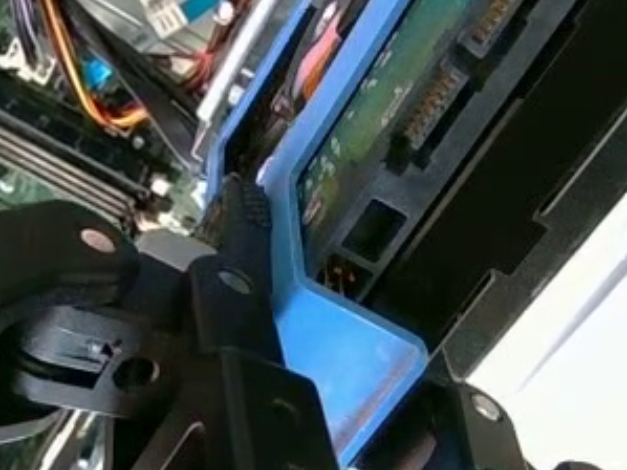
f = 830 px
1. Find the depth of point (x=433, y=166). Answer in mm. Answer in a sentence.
The camera sees point (x=433, y=166) at a depth of 148 mm.
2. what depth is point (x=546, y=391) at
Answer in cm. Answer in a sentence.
In camera coordinates, point (x=546, y=391) has a depth of 46.1 cm.
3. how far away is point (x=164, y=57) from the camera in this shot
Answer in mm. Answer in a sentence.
From the viewpoint of this photo, point (x=164, y=57) is 320 mm away.
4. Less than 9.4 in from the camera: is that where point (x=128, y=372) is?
yes
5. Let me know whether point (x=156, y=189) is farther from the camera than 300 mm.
yes
